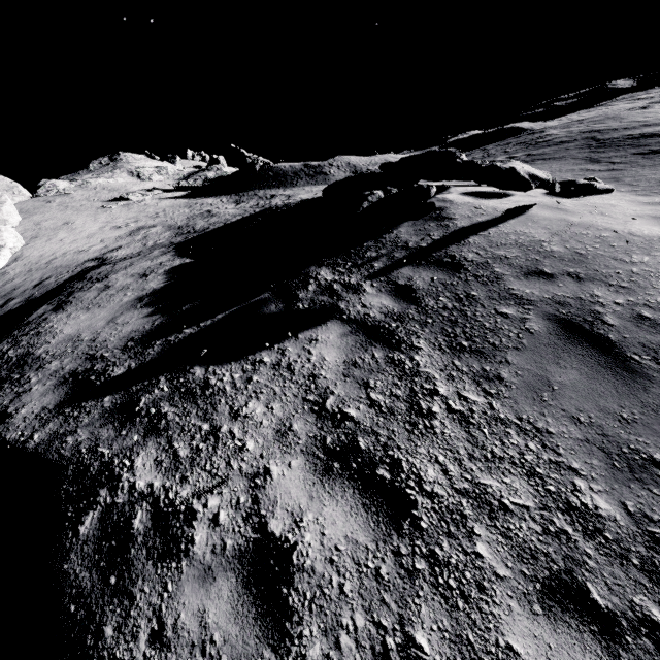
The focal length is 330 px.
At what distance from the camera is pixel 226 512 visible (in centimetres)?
269

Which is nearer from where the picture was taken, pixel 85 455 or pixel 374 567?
pixel 374 567

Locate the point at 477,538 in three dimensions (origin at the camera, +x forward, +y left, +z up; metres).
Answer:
(2.46, -1.10, -1.55)

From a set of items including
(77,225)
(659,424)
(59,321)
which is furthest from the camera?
(77,225)

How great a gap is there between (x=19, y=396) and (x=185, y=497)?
11.9 ft

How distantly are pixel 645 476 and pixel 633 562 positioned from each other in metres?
0.76

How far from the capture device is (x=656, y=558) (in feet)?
7.57

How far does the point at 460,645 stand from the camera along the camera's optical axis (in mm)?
1994

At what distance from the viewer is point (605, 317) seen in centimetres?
410

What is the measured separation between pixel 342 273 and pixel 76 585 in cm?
512

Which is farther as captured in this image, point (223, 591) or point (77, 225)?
point (77, 225)

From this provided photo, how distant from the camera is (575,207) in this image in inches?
267

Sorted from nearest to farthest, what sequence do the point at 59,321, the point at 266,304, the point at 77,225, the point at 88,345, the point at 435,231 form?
the point at 266,304 → the point at 88,345 → the point at 435,231 → the point at 59,321 → the point at 77,225

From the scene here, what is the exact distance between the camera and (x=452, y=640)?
2.01 metres

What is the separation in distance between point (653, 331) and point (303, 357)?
408cm

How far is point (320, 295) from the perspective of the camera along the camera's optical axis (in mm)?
5469

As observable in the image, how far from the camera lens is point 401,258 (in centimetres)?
619

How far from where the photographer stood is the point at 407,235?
270 inches

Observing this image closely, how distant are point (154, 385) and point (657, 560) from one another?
4778mm

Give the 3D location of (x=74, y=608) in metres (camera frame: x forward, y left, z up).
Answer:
(2.25, 1.74, -1.91)

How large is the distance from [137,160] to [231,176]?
2275 centimetres

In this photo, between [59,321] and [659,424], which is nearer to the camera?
[659,424]

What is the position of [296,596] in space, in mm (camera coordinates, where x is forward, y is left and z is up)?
(2221, 226, -1794)
